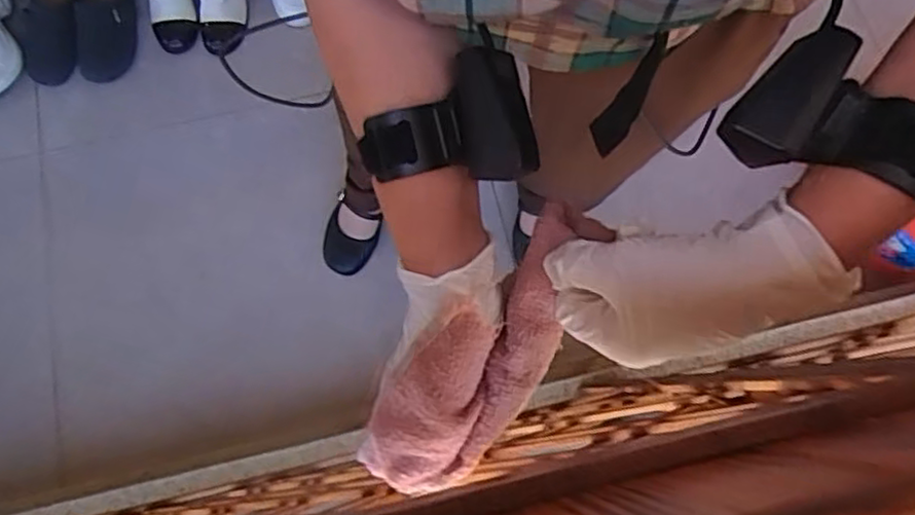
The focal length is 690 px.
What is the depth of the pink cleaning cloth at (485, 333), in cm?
38.0
